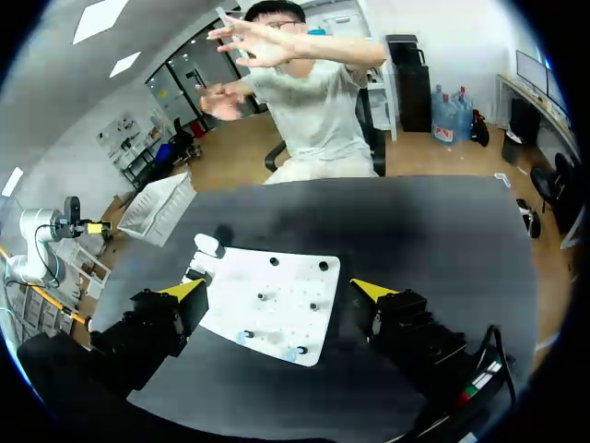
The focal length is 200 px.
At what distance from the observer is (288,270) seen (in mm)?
291

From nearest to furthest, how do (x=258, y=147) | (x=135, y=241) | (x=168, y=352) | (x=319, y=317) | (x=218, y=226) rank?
(x=168, y=352), (x=319, y=317), (x=218, y=226), (x=135, y=241), (x=258, y=147)

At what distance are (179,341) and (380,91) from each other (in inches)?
82.32

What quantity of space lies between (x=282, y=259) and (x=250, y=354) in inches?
6.27

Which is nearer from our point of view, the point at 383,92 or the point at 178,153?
the point at 383,92

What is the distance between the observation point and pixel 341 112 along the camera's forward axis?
1.965ft

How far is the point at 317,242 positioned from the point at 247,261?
125 mm

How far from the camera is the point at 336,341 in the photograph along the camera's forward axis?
201 millimetres

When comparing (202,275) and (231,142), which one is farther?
(231,142)

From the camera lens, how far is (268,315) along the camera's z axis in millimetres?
252

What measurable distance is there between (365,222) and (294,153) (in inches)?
24.34

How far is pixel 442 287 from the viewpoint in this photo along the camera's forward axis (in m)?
0.18

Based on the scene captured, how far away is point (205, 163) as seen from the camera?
2877mm

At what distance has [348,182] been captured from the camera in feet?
1.23

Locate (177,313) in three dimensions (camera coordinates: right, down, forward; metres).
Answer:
(-0.045, 0.041, 0.066)

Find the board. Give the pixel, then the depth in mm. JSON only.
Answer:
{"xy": [290, 278], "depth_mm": 280}

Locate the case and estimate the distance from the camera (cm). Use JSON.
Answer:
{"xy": [207, 244], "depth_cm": 35.5}

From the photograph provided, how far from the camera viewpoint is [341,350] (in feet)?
0.63

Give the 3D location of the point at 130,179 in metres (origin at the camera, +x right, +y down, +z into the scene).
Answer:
(-3.149, -0.735, 3.027)
